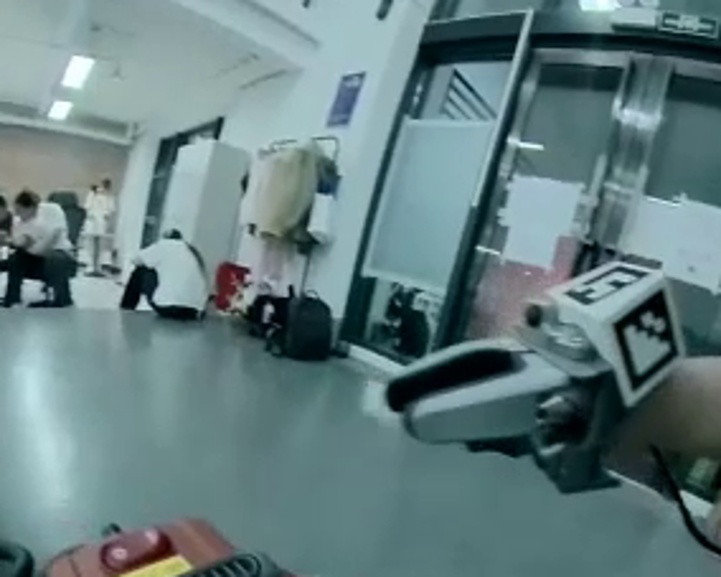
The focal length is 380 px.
**Determine the distance from the point at (488, 252) to the point at (465, 219). (in m) Answer in JSON.**
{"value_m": 0.28}

**Determine the distance from the point at (229, 280) to the point at (437, 293). (in m) Answer in JSON.**
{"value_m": 1.66}

**Determine the distance from the point at (478, 532) to the point at (219, 199). (in m) Answer in JSON.**
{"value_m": 3.37}

**How far off is the point at (437, 293) from whoever took this picture, in m? Answer in JSON.**
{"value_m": 2.54}

**Work out how far the point at (219, 199) is from the camera's viewpoint. (in m) Answer in JSON.**
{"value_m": 3.52}

